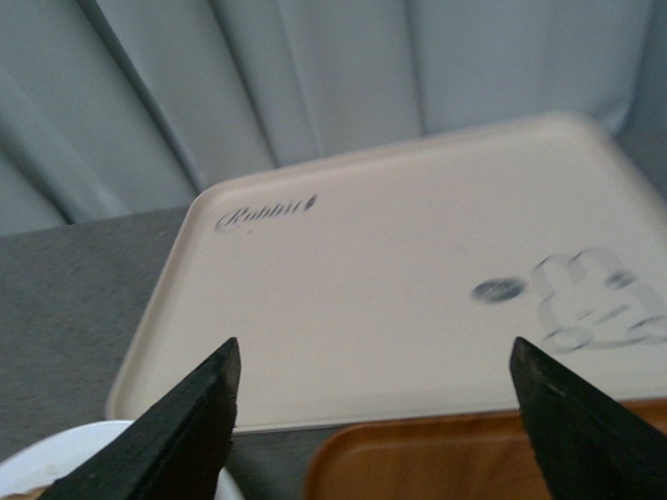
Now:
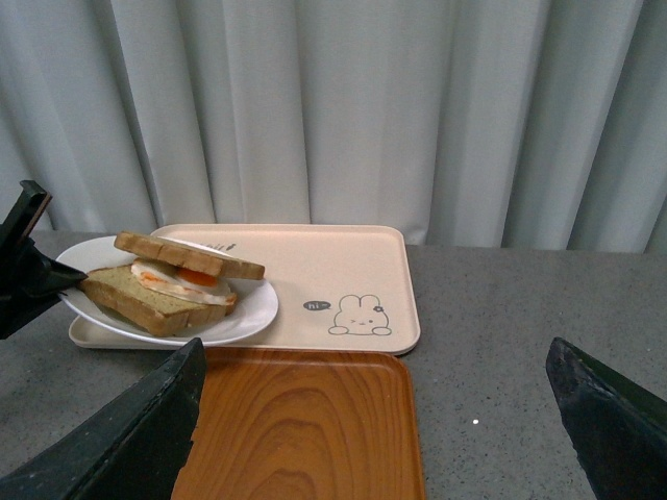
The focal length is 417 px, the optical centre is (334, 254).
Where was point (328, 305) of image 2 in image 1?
[521, 286]
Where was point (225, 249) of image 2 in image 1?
[303, 208]
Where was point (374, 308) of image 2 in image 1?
[615, 277]
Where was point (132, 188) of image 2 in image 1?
[143, 144]
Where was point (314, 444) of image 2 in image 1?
out of view
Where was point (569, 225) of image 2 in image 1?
out of view
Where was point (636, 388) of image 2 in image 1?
on the gripper
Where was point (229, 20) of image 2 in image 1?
out of view
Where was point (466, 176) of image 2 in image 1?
out of view
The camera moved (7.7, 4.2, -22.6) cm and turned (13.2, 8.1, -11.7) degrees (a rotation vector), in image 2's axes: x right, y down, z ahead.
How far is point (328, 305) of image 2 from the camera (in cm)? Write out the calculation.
Same point in image 1: (521, 286)
Lens distortion: small
With the camera's turn undone = (521, 286) rotated by (-13.2, -8.1, 11.7) degrees = (442, 414)
Shift in x = 442 - 328 = 114 px
Pixels from centre = 442 - 334 = 108 px
Depth = (focal length × move right - pixels from centre × move ahead) / shift = (417 × 7.7 - 108 × (-22.6)) / 114 = (3210.9 - (-2440.8)) / 114 = 5651.7 / 114 = 49.6 cm
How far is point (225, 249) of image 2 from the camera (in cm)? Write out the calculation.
Same point in image 1: (303, 208)
Lens distortion: small
With the camera's turn undone = (303, 208) rotated by (-13.2, -8.1, 11.7) degrees = (243, 292)
Shift in y = 292 - 249 = 43 px
Pixels from centre = 292 - 254 = 38 px
Depth = (focal length × move down - pixels from centre × move ahead) / shift = (417 × 4.2 - 38 × (-22.6)) / 43 = (1751.4 - (-858.8)) / 43 = 2610.2 / 43 = 60.7 cm
